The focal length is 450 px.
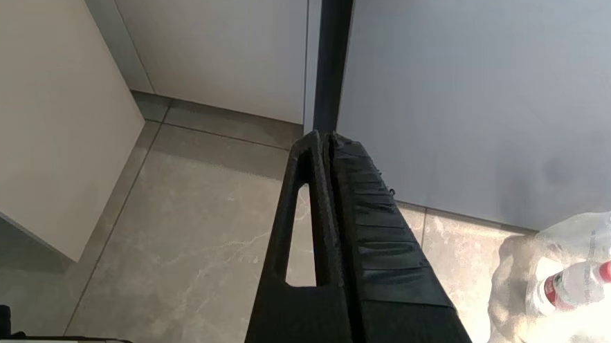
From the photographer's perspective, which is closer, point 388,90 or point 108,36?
point 388,90

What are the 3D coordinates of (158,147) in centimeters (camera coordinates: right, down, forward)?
(-31.6, -5.1, 93.6)

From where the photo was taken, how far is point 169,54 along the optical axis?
795mm

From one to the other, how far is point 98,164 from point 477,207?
695 mm

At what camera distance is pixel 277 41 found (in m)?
0.696

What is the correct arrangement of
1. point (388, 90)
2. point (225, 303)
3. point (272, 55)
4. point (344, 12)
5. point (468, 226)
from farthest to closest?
point (468, 226), point (225, 303), point (272, 55), point (388, 90), point (344, 12)

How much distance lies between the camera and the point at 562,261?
77.6cm

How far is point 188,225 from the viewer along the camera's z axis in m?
0.885

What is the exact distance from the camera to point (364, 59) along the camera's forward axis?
56.6 centimetres

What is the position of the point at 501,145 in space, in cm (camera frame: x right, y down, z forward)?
(28.3, -3.8, 66.0)

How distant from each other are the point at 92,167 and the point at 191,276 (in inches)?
10.87

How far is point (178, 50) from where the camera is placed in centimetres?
78.0

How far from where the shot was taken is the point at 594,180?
2.215ft

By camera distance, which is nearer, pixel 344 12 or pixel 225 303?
pixel 344 12

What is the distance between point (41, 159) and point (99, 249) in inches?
12.15

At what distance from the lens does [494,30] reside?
476mm

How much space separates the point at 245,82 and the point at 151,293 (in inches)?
17.07

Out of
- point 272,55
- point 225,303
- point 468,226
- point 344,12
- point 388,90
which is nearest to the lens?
point 344,12

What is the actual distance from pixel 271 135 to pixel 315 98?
0.186m

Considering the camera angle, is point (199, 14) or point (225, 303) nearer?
point (199, 14)

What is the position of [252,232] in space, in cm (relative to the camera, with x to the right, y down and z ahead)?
(-11.1, 12.1, 89.3)

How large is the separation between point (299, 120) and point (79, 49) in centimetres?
41.7

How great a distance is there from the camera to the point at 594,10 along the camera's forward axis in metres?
0.426
